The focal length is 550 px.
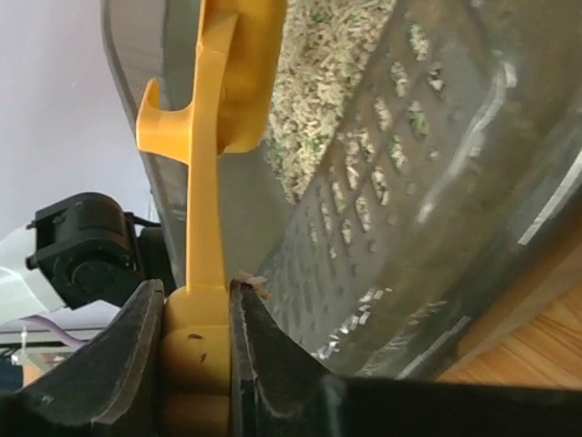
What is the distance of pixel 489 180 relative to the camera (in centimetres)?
11.8

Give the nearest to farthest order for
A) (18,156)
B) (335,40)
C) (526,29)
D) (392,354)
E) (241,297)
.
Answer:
(526,29)
(241,297)
(392,354)
(335,40)
(18,156)

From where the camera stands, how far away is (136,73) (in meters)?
0.37

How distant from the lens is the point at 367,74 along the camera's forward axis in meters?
0.16

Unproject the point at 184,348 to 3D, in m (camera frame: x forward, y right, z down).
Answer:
(0.115, -0.023, 0.028)

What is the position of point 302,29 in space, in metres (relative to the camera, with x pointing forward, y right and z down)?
(0.312, 0.005, -0.104)

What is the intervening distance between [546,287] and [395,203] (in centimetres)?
3.9

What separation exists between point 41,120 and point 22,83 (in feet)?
0.17

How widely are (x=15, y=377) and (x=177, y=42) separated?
0.58 meters

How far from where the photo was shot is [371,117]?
154 mm

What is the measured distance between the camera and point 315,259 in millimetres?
179

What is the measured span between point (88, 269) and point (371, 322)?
0.981 feet

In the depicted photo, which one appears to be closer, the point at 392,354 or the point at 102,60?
the point at 392,354

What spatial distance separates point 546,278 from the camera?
0.417 feet

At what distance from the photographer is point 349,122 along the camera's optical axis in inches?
6.56

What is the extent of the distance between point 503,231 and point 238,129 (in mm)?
103

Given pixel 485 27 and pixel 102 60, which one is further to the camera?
pixel 102 60

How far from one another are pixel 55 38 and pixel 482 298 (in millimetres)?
635

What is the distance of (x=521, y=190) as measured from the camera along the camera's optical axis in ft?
0.38

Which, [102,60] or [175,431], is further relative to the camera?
[102,60]

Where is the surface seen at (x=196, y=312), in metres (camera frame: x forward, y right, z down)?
(0.122, -0.022, 0.021)

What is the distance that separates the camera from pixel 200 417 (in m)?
0.11

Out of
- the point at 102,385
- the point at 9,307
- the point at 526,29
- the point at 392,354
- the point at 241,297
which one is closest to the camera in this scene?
the point at 102,385
